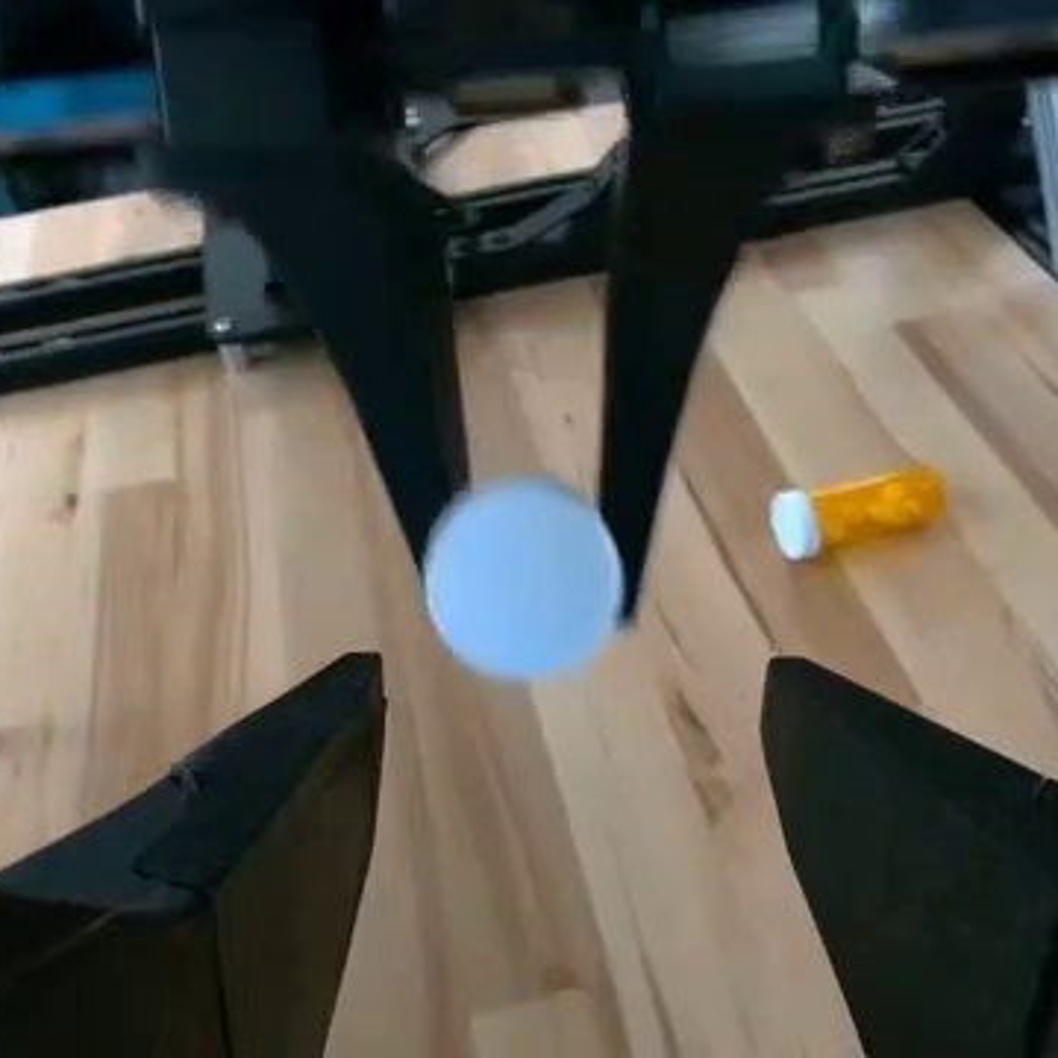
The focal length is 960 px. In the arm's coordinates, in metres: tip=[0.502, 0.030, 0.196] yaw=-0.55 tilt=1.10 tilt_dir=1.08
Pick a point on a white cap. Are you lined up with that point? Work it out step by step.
White cap: pixel (521, 577)
Spot straight below the gripper: below the image
Offset right in the image ≈ -0.008 m
Offset up in the image ≈ 0.016 m
Image right, in the arm's axes = (cos(yaw), sin(yaw)) = (cos(-0.55), sin(-0.55)) = (0.853, -0.523)
Image up, in the arm's axes = (-sin(yaw), cos(yaw)) = (0.523, 0.853)
Move = offset right × image right + offset up × image up = -0.008 × (0.853, -0.523) + 0.016 × (0.523, 0.853) = (0.002, 0.018) m
Goal = tip + move = (0.502, 0.030) + (0.002, 0.018) = (0.504, 0.048) m
Distance to move = √(0.002² + 0.018²) = 0.018 m
Lined up (within 0.02 m)? 0.018 < 0.02, so yes
